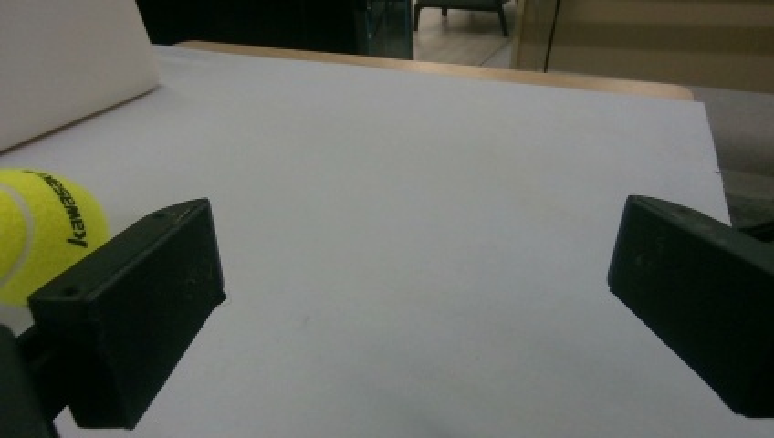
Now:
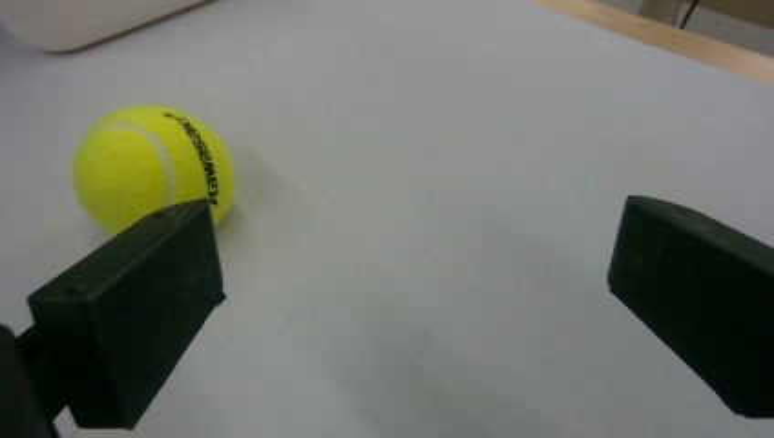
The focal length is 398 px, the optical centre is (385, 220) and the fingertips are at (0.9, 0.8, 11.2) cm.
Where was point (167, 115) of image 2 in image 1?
[26, 172]
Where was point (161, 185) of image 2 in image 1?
[18, 227]
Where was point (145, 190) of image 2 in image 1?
[0, 235]
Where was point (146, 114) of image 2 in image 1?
[4, 172]
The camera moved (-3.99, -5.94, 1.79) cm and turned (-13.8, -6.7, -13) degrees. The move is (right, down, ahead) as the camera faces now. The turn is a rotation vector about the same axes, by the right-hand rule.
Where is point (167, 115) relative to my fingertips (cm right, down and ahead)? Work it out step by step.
Same point in image 1: (26, 172)
Lens distortion: small
With the camera's turn undone = (26, 172) rotated by (13.8, 6.7, 13) degrees = (108, 4)
Disparity in y = 4 - 115 = -111 px
Pixels from centre = 4 - 220 = -216 px
Depth = (focal length * move down - pixels from centre * move ahead) / disparity = (398 * (-5.94) - (-216) * 1.79) / (-111) = (-2364.12 - (-386.64)) / (-111) = -1977.48 / (-111) = 17.8 cm
Right of the camera = (x - centre x) * depth / focal length = (167 - 385) * 17.8 / 398 = -9.7 cm
Down from the camera = (y - centre y) * depth / focal length = (115 - 220) * 17.8 / 398 = -4.7 cm
Offset = (right, down, depth) - fingertips = (-9.7, -4.7, 17.8) - (0.9, 0.8, 11.2) = (-10.6, -5.5, 6.6) cm
Would the fingertips close on that exact spot? no
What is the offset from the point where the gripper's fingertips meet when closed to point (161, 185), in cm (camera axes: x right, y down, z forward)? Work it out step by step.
Same point in image 1: (18, 227)
Lens distortion: small
With the camera's turn undone = (18, 227) rotated by (13.8, 6.7, 13) degrees = (99, 59)
Disparity in y = 59 - 185 = -126 px
Pixels from centre = 59 - 220 = -161 px
Depth = (focal length * move down - pixels from centre * move ahead) / disparity = (398 * (-5.94) - (-161) * 1.79) / (-126) = (-2364.12 - (-288.19)) / (-126) = -2075.93 / (-126) = 16.5 cm
Right of the camera = (x - centre x) * depth / focal length = (161 - 385) * 16.5 / 398 = -9.3 cm
Down from the camera = (y - centre y) * depth / focal length = (185 - 220) * 16.5 / 398 = -1.5 cm
Offset = (right, down, depth) - fingertips = (-9.3, -1.5, 16.5) - (0.9, 0.8, 11.2) = (-10.2, -2.3, 5.3) cm
Would the fingertips close on that exact spot? no
